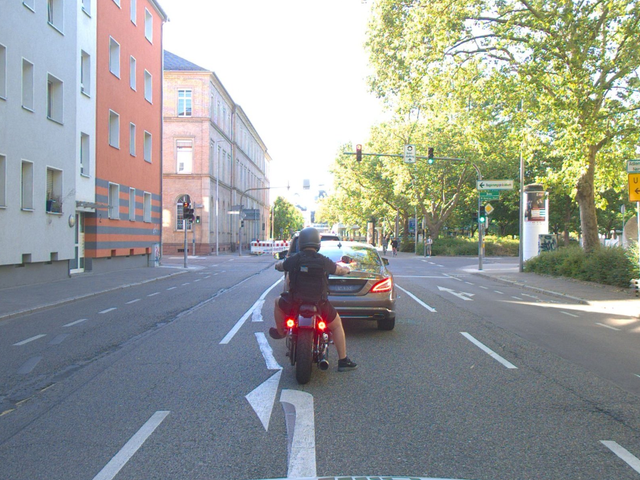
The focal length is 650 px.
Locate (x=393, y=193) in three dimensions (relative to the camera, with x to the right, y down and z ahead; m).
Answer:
(8.20, -4.97, 71.97)

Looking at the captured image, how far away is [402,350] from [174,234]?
43.5 m

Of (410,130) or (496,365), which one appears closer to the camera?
(496,365)

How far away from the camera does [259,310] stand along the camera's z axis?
13.8 metres

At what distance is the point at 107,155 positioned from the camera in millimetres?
25229

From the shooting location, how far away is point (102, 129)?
24664 mm

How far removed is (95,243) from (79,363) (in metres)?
16.8

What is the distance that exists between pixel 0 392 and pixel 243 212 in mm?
60462

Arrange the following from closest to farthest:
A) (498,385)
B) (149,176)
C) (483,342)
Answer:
(498,385), (483,342), (149,176)

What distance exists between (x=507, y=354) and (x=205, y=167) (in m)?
43.8

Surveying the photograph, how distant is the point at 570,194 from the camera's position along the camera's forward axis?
28619 mm

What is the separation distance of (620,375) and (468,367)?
1724 millimetres

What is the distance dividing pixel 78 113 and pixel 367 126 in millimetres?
55987

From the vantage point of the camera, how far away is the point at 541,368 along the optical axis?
25.8 ft

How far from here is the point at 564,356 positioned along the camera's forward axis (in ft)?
28.6

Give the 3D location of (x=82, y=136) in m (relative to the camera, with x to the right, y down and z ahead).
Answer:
(-8.37, -3.46, 22.99)

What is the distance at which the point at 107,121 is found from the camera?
82.8ft

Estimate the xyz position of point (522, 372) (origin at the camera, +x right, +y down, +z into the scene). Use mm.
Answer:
(2393, 1490, 7615)

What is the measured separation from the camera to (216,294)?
18175 mm

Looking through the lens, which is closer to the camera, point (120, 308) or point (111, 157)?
point (120, 308)

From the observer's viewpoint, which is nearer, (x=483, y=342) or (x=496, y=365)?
(x=496, y=365)

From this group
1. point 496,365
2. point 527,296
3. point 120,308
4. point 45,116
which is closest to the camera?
point 496,365

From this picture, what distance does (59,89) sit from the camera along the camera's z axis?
2111 cm
